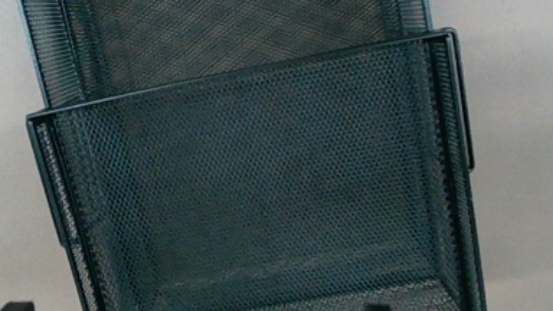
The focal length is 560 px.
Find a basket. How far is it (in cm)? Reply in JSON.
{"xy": [235, 208], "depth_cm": 48.5}
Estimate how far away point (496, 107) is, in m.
0.465
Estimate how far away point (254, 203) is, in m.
0.484
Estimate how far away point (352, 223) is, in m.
0.484
